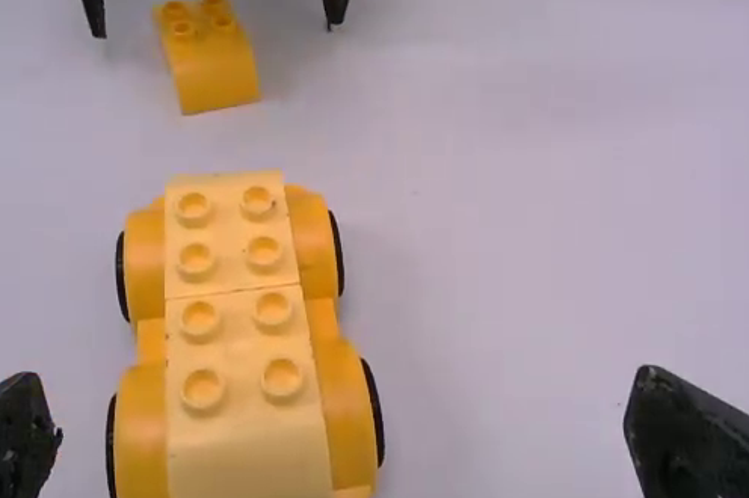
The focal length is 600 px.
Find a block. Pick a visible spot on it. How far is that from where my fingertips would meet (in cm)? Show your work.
Where the fingertips would meet: at (339, 403), depth: about 9.5 cm
Block: at (204, 39), depth: about 23.1 cm
Ahead = object depth - fingertip depth = 23.1 - 9.5 = 13.6 cm
Right of the fingertips: about -5.2 cm
Down from the fingertips: about -9.2 cm
Total distance = sqrt(ahead^2 + right^2 + down^2) = sqrt(13.6^2 + (-5.2)^2 + (-9.2)^2) = 17.2 cm
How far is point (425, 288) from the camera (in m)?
0.188
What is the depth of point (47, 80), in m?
0.242
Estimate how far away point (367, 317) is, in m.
0.180
